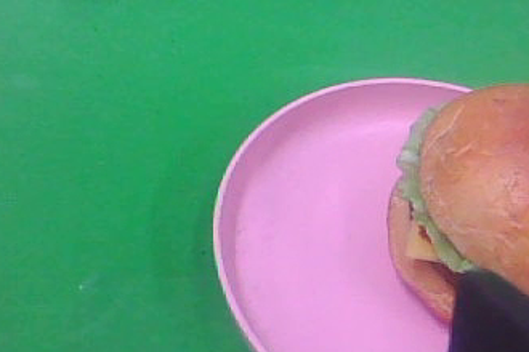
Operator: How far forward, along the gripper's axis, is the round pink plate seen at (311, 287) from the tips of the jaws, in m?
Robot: approximately 0.229 m
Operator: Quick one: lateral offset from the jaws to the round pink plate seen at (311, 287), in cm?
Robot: right: 4.7 cm
